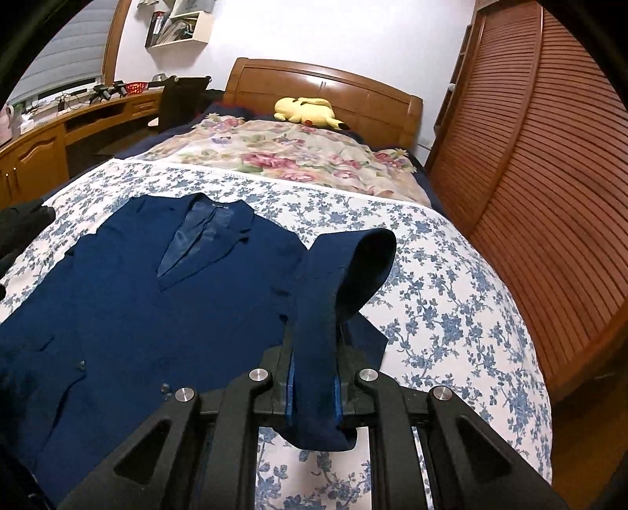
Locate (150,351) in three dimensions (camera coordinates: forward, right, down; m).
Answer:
(0.216, -0.181, 0.100)

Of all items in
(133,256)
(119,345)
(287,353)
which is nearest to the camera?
(287,353)

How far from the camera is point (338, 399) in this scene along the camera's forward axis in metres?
0.072

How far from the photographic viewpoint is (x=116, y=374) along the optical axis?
186 millimetres

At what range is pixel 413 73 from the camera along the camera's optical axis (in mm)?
1392

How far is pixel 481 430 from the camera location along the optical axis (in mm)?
47

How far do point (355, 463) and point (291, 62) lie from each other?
227.9 centimetres

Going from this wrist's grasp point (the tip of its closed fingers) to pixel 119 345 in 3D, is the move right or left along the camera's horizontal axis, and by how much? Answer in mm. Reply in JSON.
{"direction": "left", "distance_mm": 226}

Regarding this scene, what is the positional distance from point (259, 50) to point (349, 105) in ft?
3.255

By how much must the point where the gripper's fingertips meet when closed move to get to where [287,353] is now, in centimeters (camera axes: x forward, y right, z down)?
(-3.7, -1.2, 0.0)

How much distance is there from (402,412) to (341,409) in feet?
0.064

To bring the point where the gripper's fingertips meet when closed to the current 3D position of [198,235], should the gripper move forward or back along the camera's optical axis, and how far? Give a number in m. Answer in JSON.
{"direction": "forward", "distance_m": 0.236}

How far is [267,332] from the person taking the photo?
0.281m

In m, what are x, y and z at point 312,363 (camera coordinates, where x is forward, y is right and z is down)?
(0.085, -0.001, 0.037)

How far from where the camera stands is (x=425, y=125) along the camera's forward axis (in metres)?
1.588

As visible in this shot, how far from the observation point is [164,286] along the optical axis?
11.14 inches

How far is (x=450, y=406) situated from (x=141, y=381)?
0.277 meters

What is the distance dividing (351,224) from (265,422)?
1.693ft

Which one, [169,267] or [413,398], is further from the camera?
[169,267]

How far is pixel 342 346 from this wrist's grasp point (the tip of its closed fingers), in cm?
3.5

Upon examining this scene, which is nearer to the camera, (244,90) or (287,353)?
(287,353)

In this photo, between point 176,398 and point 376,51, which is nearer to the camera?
point 176,398

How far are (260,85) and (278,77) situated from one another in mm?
169

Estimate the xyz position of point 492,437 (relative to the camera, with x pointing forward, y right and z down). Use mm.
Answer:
(43, 50, 50)

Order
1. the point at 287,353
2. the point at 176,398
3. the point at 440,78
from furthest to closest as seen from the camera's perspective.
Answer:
the point at 440,78, the point at 287,353, the point at 176,398

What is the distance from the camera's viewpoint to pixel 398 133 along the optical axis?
1626 millimetres

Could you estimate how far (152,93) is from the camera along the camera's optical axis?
1.102 m
